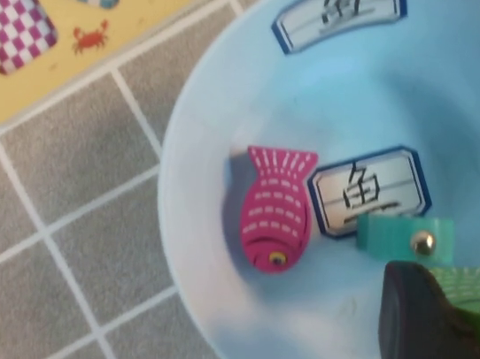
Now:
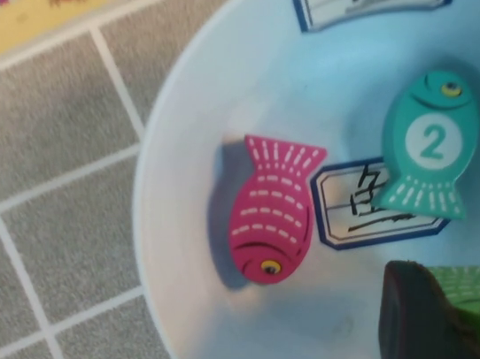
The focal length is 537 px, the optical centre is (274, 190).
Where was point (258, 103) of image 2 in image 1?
[256, 119]
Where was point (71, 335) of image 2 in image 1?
[118, 334]
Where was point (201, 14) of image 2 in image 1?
[202, 48]
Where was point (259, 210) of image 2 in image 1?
[264, 209]
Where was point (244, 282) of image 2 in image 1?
[256, 273]
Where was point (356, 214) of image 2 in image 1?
[349, 207]
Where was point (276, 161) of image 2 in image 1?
[276, 166]
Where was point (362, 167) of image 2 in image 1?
[351, 165]
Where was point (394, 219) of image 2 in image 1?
[383, 208]
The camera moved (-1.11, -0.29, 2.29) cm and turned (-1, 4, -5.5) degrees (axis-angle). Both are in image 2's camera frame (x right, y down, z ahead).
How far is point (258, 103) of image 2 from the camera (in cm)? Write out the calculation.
Same point in image 1: (256, 119)
Lens distortion: small
Corrected for the turn = (256, 119) rotated by (1, -4, 5.5) degrees = (226, 106)
Parallax in x = 226 - 258 = -32 px
Pixels from centre = 226 - 274 = -48 px
Depth = (focal length * move right - pixels from centre * move ahead) / parallax = (537 * (-1.11) - (-48) * 2.29) / (-32) = (-596.07 - (-109.92)) / (-32) = -486.15 / (-32) = 15.2 cm
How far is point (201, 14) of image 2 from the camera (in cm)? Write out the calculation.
Same point in image 1: (202, 48)
Lens distortion: small
Corrected for the turn = (202, 48) rotated by (1, -4, 5.5) degrees = (178, 28)
Parallax in x = 178 - 201 = -23 px
Pixels from centre = 178 - 274 = -96 px
Depth = (focal length * move right - pixels from centre * move ahead) / parallax = (537 * (-1.11) - (-96) * 2.29) / (-23) = (-596.07 - (-219.84)) / (-23) = -376.23 / (-23) = 16.4 cm
